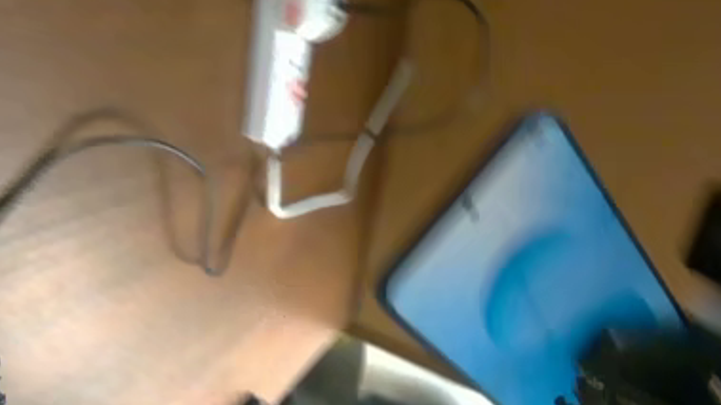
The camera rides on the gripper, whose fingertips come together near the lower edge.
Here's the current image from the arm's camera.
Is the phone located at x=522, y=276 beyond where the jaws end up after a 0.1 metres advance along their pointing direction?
No
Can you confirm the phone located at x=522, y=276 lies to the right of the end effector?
Yes
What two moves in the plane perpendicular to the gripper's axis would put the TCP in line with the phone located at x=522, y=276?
0.069 metres to the right, 0.035 metres down
